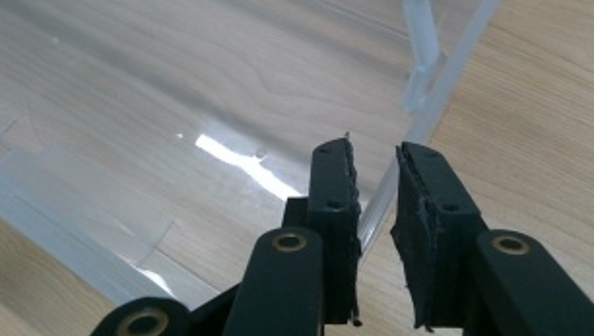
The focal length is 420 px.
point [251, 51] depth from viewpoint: 25.5 cm
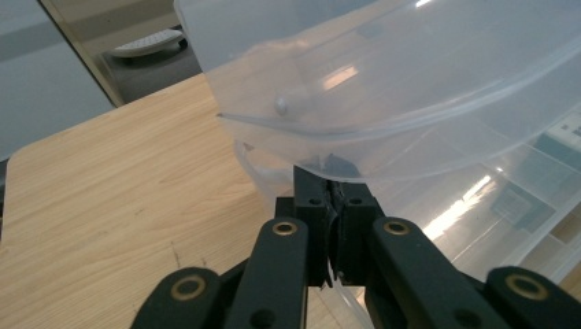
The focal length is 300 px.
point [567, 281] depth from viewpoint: 22.1 cm
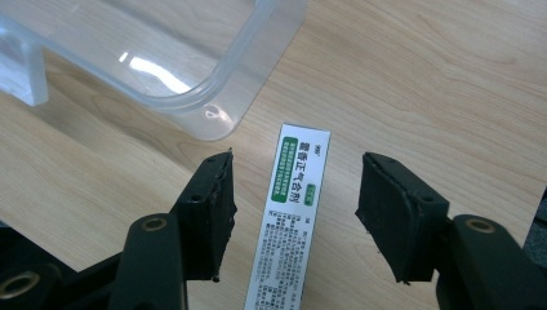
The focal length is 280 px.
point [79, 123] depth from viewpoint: 26.1 cm
